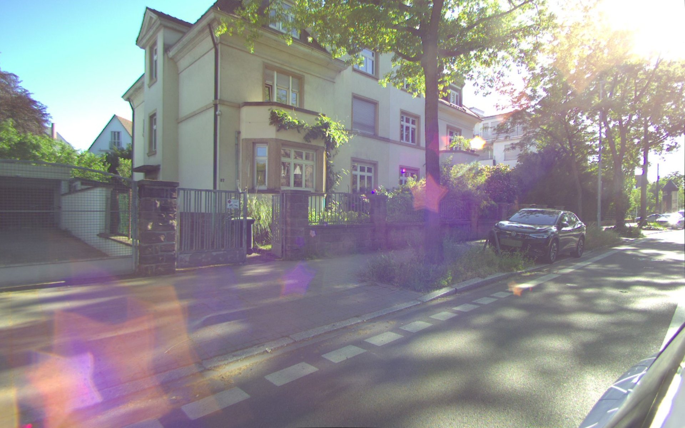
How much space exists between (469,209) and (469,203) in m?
0.30

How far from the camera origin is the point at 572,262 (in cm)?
1063

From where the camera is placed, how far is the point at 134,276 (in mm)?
6734

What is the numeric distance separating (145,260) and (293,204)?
3680 millimetres

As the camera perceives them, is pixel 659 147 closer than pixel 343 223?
No

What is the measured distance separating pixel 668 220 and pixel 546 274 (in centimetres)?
3573

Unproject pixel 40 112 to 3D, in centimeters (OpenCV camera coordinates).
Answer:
(-3362, -1064, 4004)

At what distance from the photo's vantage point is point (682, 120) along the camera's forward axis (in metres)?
29.3

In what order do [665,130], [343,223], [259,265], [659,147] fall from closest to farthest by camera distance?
[259,265], [343,223], [665,130], [659,147]

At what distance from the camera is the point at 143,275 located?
6824 mm

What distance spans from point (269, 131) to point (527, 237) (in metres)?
9.45

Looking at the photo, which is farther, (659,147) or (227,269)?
(659,147)

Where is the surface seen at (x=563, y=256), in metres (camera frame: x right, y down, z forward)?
(7.60, 1.51, 11.91)

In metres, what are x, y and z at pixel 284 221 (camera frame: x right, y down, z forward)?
(-1.41, 0.29, 9.38)

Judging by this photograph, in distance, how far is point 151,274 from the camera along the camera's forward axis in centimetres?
688

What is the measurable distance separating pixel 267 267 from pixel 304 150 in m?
7.48

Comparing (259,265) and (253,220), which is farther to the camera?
(253,220)

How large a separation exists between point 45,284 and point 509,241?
11399 mm

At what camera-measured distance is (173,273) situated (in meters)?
7.11

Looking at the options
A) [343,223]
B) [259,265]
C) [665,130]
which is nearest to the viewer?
[259,265]

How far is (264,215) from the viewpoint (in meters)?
11.8

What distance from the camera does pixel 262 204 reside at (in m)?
12.7

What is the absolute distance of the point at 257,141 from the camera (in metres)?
13.4
